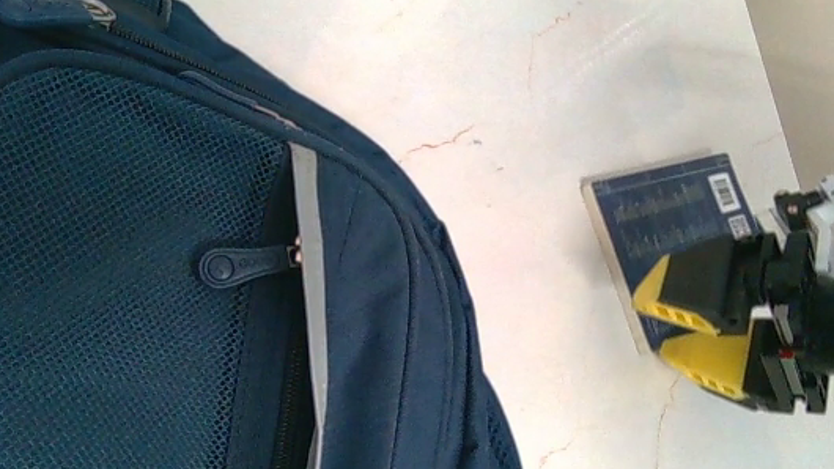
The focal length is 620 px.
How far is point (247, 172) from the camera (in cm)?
20.2
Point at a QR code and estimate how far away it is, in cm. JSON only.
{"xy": [724, 192], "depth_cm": 53.0}
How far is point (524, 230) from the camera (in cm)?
41.5
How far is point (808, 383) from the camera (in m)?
0.357
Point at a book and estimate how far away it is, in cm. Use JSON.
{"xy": [661, 208], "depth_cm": 48.1}
